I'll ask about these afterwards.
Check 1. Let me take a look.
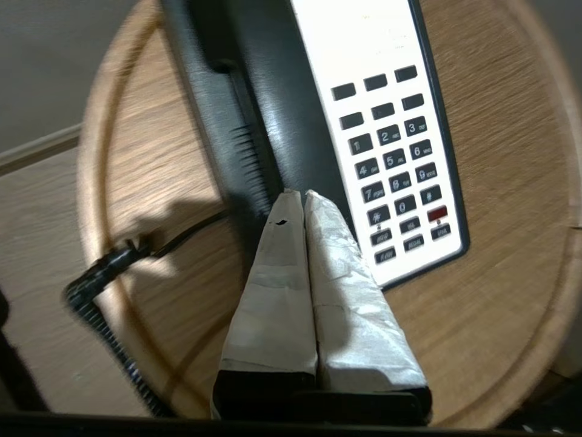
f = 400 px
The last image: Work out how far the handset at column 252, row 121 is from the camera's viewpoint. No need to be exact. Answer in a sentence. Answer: The handset at column 252, row 121 sits about 9 inches away.
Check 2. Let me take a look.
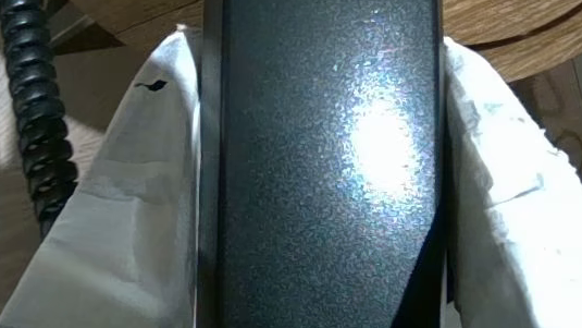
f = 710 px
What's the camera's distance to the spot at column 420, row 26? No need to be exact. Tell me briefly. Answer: Somewhere near 4 inches.
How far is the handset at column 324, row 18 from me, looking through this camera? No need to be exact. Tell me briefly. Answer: Depth: 4 inches.
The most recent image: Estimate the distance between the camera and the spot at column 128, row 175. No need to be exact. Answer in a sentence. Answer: It's about 3 inches away.
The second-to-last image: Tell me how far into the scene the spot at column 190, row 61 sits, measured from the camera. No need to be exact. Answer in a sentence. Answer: I'd estimate 9 inches.
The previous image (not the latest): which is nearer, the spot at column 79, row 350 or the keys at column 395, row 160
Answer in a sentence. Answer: The keys at column 395, row 160 are nearer.
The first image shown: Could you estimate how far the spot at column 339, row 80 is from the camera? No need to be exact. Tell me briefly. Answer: Somewhere near 9 inches.
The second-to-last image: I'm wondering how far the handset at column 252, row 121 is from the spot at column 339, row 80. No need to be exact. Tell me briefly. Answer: Roughly 2 inches in a straight line.
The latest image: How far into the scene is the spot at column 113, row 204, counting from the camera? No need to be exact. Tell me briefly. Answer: 3 inches.
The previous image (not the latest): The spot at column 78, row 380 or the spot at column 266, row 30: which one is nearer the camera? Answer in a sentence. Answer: The nearer one is the spot at column 266, row 30.
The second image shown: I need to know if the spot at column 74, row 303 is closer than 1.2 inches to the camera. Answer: No.
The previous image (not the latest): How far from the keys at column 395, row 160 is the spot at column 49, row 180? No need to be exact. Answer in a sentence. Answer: The distance is about 30 inches.
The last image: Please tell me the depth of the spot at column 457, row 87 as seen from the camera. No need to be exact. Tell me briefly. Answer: Close to 4 inches.
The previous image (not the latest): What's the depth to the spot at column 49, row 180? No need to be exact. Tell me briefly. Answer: Roughly 30 inches from the viewpoint.
